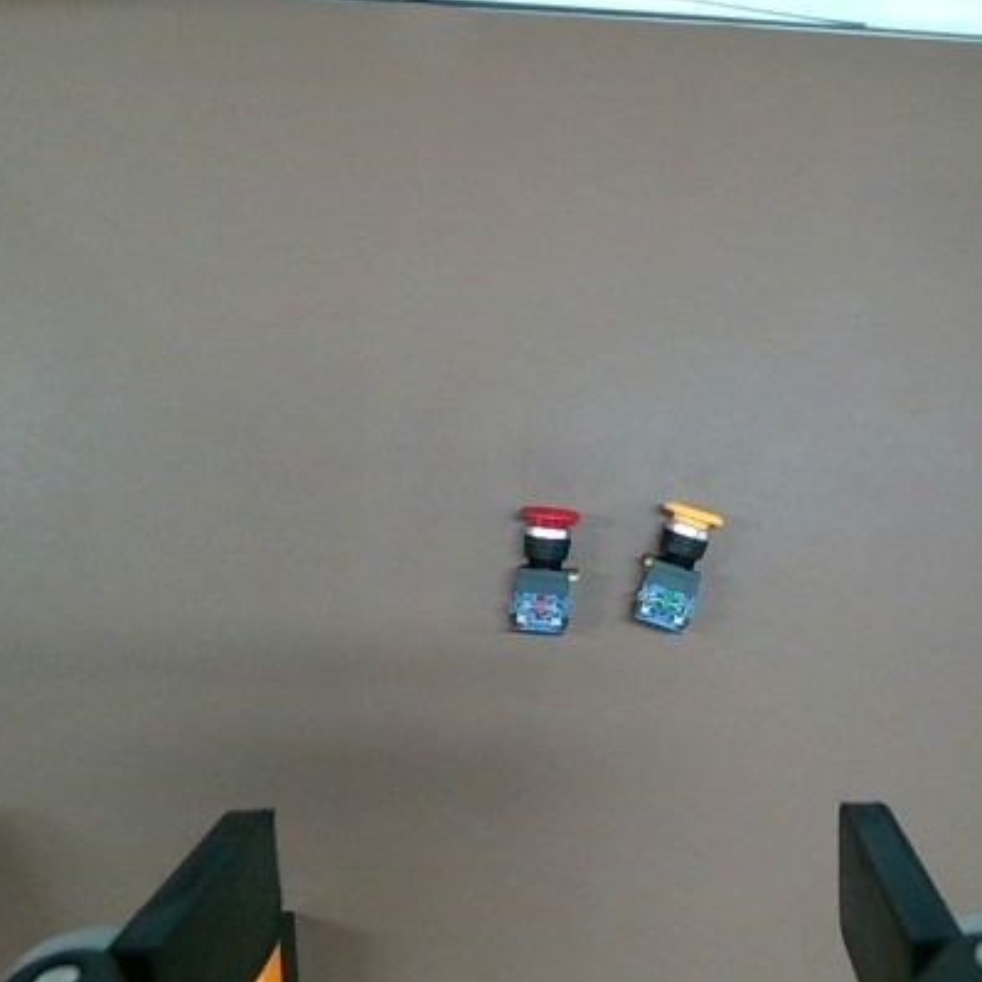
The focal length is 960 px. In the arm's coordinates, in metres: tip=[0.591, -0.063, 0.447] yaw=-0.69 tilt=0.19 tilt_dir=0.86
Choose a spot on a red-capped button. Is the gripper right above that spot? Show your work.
Red-capped button: pixel (542, 515)
Where the gripper would land: (596, 624)
Offset right in the picture ~ -0.032 m
Offset up in the picture ~ 0.069 m
Picture right, in the arm's axes = (cos(yaw), sin(yaw)) = (cos(-0.69), sin(-0.69)) = (0.771, -0.637)
Picture up, in the arm's axes = (-sin(yaw), cos(yaw)) = (0.637, 0.771)
Move = offset right * picture right + offset up * picture up = -0.032 * (0.771, -0.637) + 0.069 * (0.637, 0.771) = (0.019, 0.074) m
New position = tip + move = (0.591, -0.063) + (0.019, 0.074) = (0.610, 0.011) m
Distance to move = sqrt(0.019**2 + 0.074**2) = 0.076 m
Lined up (within 0.02 m)? 0.076 >= 0.02, so no
